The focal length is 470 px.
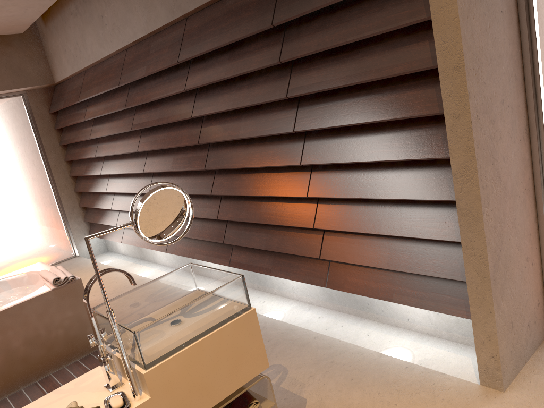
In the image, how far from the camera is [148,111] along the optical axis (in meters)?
3.86

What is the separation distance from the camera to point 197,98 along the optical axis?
3.29 meters

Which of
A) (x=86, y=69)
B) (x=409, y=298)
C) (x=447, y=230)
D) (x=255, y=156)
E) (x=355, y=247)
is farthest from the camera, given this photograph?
(x=86, y=69)

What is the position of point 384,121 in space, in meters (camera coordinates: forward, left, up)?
(2.17, -0.52, 0.38)

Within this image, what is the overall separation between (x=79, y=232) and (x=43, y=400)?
14.9 feet

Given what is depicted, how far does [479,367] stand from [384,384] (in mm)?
415

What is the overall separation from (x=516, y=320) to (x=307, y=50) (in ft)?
5.14

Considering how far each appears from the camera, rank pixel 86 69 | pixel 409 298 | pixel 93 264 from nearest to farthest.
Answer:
1. pixel 93 264
2. pixel 409 298
3. pixel 86 69

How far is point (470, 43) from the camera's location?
166 cm

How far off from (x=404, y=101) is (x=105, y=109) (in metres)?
3.12

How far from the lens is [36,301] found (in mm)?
2875

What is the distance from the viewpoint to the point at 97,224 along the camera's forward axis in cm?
564

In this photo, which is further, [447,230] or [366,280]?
[366,280]

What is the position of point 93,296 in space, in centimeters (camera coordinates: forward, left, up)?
(417, 158, -82)

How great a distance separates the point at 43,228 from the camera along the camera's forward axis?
5.47 metres

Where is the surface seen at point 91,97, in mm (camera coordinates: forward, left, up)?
(4483, 1716, 1014)

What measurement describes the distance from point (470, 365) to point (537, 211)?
790 millimetres

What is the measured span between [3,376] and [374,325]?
7.23 ft

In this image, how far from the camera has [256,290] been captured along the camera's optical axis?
3.69 meters

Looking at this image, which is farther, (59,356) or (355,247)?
(59,356)

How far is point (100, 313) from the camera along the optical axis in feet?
4.98

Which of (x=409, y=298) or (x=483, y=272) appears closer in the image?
(x=483, y=272)

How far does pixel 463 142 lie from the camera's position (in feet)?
5.68
